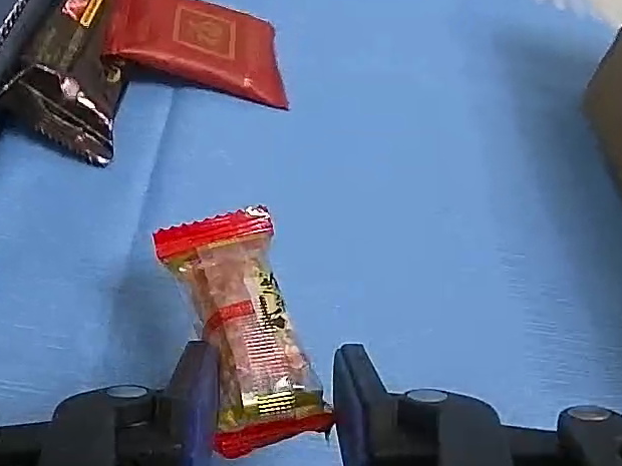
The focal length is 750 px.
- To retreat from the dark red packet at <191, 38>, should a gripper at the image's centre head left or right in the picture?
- right
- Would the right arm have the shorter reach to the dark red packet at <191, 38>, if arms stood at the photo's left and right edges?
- no
